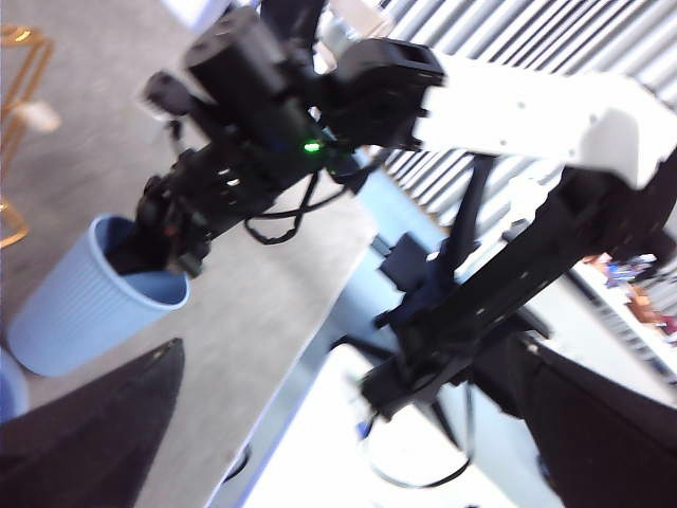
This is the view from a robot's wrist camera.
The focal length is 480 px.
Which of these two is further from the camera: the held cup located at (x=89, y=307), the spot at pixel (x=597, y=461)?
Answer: The held cup located at (x=89, y=307)
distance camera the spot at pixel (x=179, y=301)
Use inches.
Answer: Approx. 14.4 inches
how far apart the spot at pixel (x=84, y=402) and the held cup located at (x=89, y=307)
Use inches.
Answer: Approx. 10.6 inches
